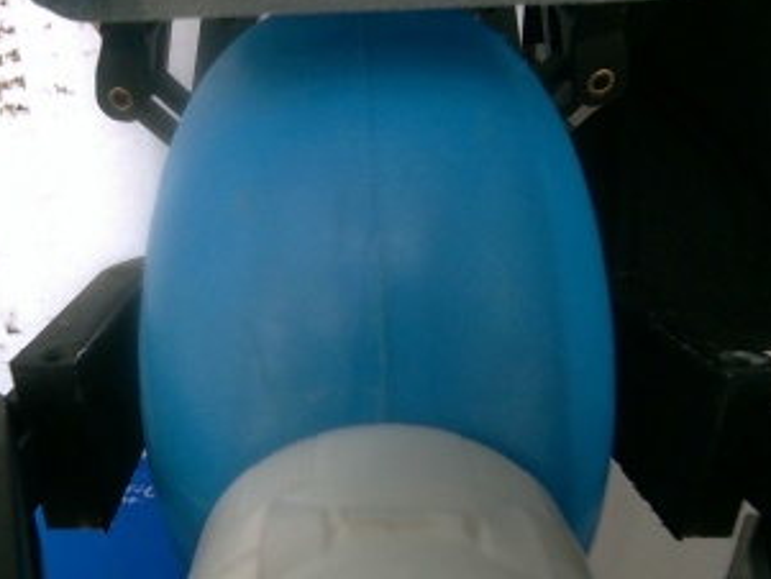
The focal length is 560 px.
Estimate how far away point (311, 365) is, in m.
0.062
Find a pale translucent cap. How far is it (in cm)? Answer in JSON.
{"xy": [380, 500], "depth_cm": 5.0}
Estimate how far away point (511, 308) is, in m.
0.063
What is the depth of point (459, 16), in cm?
7.4
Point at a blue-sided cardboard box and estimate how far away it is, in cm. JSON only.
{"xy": [129, 552], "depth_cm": 25.2}
